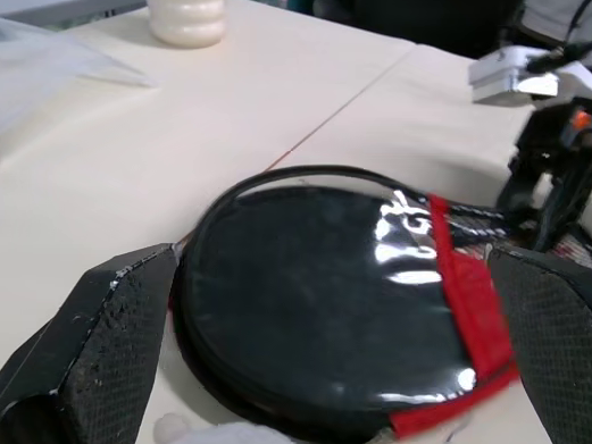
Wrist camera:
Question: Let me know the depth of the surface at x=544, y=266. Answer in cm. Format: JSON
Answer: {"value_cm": 8.0}

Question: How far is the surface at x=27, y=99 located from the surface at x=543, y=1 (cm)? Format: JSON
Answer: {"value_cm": 94.0}

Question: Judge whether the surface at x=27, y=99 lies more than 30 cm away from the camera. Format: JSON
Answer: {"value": true}

